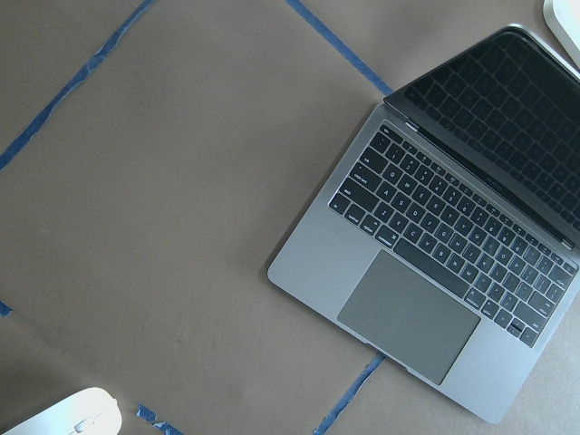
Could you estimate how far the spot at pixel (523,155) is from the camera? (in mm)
Around 355 millimetres.
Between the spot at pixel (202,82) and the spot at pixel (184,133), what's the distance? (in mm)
That's roughly 52 millimetres.
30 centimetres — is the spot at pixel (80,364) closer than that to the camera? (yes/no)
No
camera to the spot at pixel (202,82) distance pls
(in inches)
15.8 inches.
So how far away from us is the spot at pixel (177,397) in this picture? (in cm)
About 40.4 centimetres.
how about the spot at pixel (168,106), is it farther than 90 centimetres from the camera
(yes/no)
No
